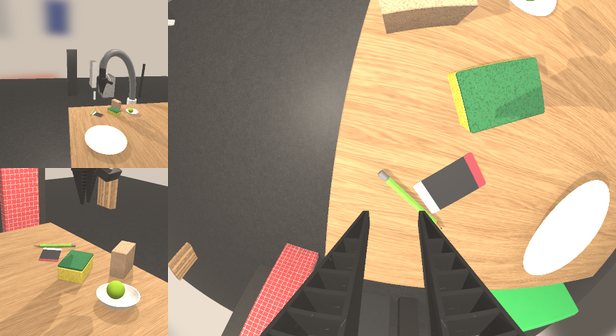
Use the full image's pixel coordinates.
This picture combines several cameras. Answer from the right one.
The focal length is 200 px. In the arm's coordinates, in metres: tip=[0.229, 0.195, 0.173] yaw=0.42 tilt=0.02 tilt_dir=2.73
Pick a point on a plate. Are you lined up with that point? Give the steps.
Plate: pixel (568, 229)
Going straight down, the gripper lands at: (395, 136)
Gap right in the image: about 0.352 m
Gap up in the image: about -0.170 m
Image right, in the arm's axes = (cos(yaw), sin(yaw)) = (cos(0.42), sin(0.42)) = (0.913, 0.408)
Image up, in the arm's axes = (-sin(yaw), cos(yaw)) = (-0.408, 0.913)
Move = gap right * image right + gap up * image up = 0.352 * (0.913, 0.408) + (-0.170) * (-0.408, 0.913) = (0.391, -0.012) m
Goal = tip + move = (0.229, 0.195) + (0.391, -0.012) = (0.620, 0.183) m
Length of the move = sqrt(0.391^2 + (-0.012)^2) = 0.391 m
Lined up (within 0.02 m)? 0.391 >= 0.02, so no
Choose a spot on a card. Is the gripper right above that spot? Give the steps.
Card: pixel (450, 183)
Going straight down, the gripper lands at: (395, 136)
Gap right in the image: about 0.071 m
Gap up in the image: about -0.060 m
Image right, in the arm's axes = (cos(yaw), sin(yaw)) = (cos(0.42), sin(0.42)) = (0.913, 0.408)
Image up, in the arm's axes = (-sin(yaw), cos(yaw)) = (-0.408, 0.913)
Move = gap right * image right + gap up * image up = 0.071 * (0.913, 0.408) + (-0.060) * (-0.408, 0.913) = (0.089, -0.026) m
Goal = tip + move = (0.229, 0.195) + (0.089, -0.026) = (0.318, 0.169) m
Length of the move = sqrt(0.089^2 + (-0.026)^2) = 0.093 m
Lined up (within 0.02 m)? 0.093 >= 0.02, so no
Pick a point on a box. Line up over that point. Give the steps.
Box: pixel (423, 13)
Going straight down, the gripper lands at: (395, 136)
Gap right in the image: about 0.024 m
Gap up in the image: about 0.124 m
Image right, in the arm's axes = (cos(yaw), sin(yaw)) = (cos(0.42), sin(0.42)) = (0.913, 0.408)
Image up, in the arm's axes = (-sin(yaw), cos(yaw)) = (-0.408, 0.913)
Move = gap right * image right + gap up * image up = 0.024 * (0.913, 0.408) + 0.124 * (-0.408, 0.913) = (-0.029, 0.123) m
Goal = tip + move = (0.229, 0.195) + (-0.029, 0.123) = (0.200, 0.318) m
Length of the move = sqrt((-0.029)^2 + 0.123^2) = 0.126 m
Lined up before the move (within 0.02 m)? 0.126 >= 0.02, so no
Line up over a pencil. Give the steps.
Pencil: pixel (404, 194)
Going straight down, the gripper lands at: (395, 136)
Gap right in the image: about 0.010 m
Gap up in the image: about -0.073 m
Image right, in the arm's axes = (cos(yaw), sin(yaw)) = (cos(0.42), sin(0.42)) = (0.913, 0.408)
Image up, in the arm's axes = (-sin(yaw), cos(yaw)) = (-0.408, 0.913)
Move = gap right * image right + gap up * image up = 0.010 * (0.913, 0.408) + (-0.073) * (-0.408, 0.913) = (0.039, -0.063) m
Goal = tip + move = (0.229, 0.195) + (0.039, -0.063) = (0.268, 0.132) m
Length of the move = sqrt(0.039^2 + (-0.063)^2) = 0.074 m
Lined up before the move (within 0.02 m)? 0.074 >= 0.02, so no
